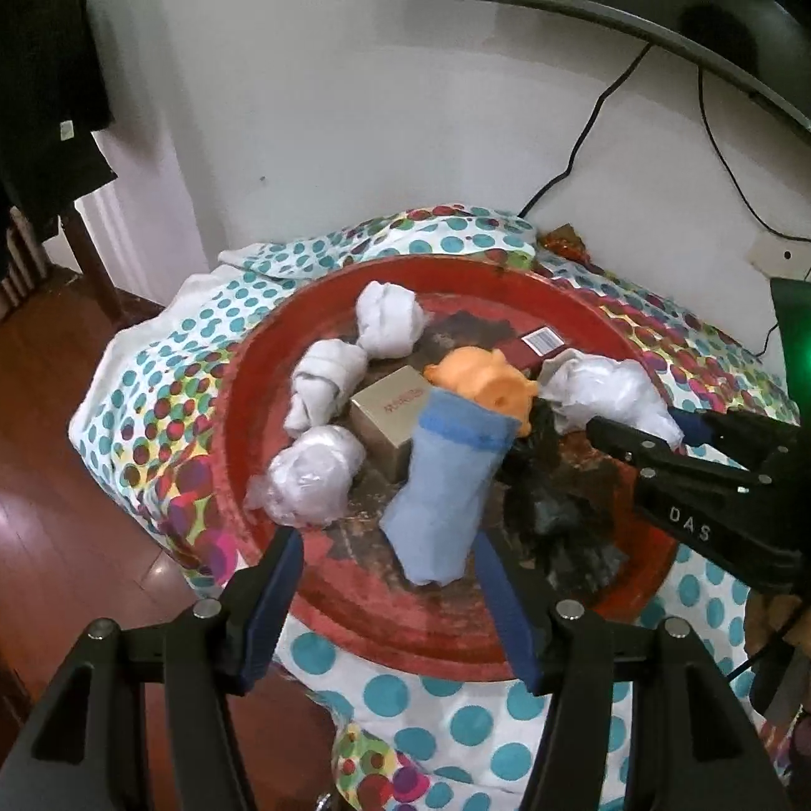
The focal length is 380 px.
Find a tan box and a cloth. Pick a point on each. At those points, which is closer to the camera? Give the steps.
Tan box: at (385, 412), depth: about 21.4 cm
Cloth: at (430, 522), depth: about 17.5 cm
Compare the depths: 17.5 < 21.4
Closer to the camera: cloth
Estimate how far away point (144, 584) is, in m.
0.723
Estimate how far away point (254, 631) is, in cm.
7.2
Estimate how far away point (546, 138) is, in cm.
31.7
